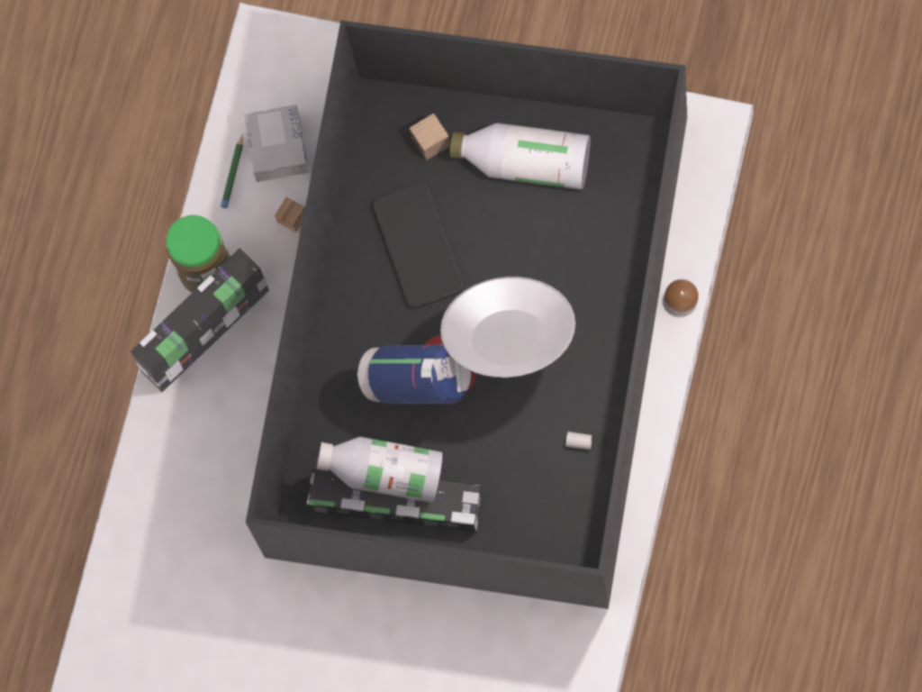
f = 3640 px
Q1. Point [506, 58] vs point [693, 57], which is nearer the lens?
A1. In the depth comparison of point [506, 58] and point [693, 57], the closer one is point [506, 58].

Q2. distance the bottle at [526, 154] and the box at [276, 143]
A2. Measured point to point, the bottle at [526, 154] and the box at [276, 143] are 0.30 metres apart.

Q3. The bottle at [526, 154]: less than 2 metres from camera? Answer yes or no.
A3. no

